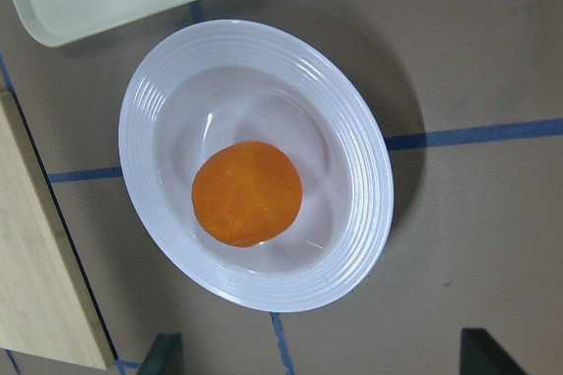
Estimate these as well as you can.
Operator: Is the orange less than 10 inches away from the gripper tips or not? Answer yes or no.
Robot: Yes
Operator: Is the plate at <222, 83> less than 4 inches away from the gripper tips or not? Answer yes or no.
Robot: No
